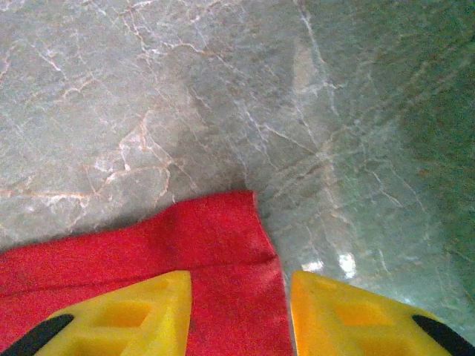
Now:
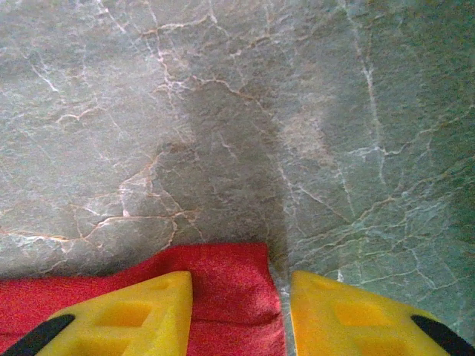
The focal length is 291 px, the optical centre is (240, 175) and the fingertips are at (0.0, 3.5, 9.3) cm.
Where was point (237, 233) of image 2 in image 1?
[220, 174]
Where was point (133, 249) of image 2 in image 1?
[137, 197]
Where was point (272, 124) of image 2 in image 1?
[234, 74]
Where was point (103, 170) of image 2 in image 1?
[104, 132]
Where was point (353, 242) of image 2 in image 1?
[320, 170]
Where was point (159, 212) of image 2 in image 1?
[154, 162]
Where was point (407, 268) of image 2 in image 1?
[372, 190]
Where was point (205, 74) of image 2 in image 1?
[174, 40]
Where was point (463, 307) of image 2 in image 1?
[429, 221]
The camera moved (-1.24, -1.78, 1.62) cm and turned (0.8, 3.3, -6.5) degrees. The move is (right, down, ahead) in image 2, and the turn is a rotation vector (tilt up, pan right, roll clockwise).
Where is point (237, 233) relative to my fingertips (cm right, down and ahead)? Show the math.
In image 1: (220, 174)
Lens distortion: small
Without the rotation = (220, 174) rotated by (-0.8, -3.3, 6.5) degrees = (203, 175)
Disparity in y = 175 - 233 = -58 px
Pixels from centre = 175 - 175 = 0 px
Depth = (focal length * move down - pixels from centre * move ahead) / disparity = (291 * (-1.78) - 0 * 1.62) / (-58) = (-517.98 - 0) / (-58) = -517.98 / (-58) = 8.9 cm
Right of the camera = (x - centre x) * depth / focal length = (237 - 240) * 8.9 / 291 = -0.1 cm
Down from the camera = (y - centre y) * depth / focal length = (233 - 175) * 8.9 / 291 = 1.8 cm
From the fingertips = (right, down, depth) - fingertips = (-0.1, 1.8, 8.9) - (0.0, 3.5, 9.3) = (-0.1, -1.7, -0.4) cm
Would the fingertips close on that exact spot? maybe
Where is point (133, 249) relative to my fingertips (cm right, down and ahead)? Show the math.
In image 1: (137, 197)
Lens distortion: small
Without the rotation = (137, 197) rotated by (-0.8, -3.3, 6.5) degrees = (116, 189)
Disparity in y = 189 - 249 = -60 px
Pixels from centre = 189 - 175 = 14 px
Depth = (focal length * move down - pixels from centre * move ahead) / disparity = (291 * (-1.78) - 14 * 1.62) / (-60) = (-517.98 - 22.68) / (-60) = -540.66 / (-60) = 9.0 cm
Right of the camera = (x - centre x) * depth / focal length = (133 - 240) * 9.0 / 291 = -3.3 cm
Down from the camera = (y - centre y) * depth / focal length = (249 - 175) * 9.0 / 291 = 2.3 cm
From the fingertips = (right, down, depth) - fingertips = (-3.3, 2.3, 9.0) - (0.0, 3.5, 9.3) = (-3.3, -1.2, -0.3) cm
Would the fingertips close on that exact spot? maybe
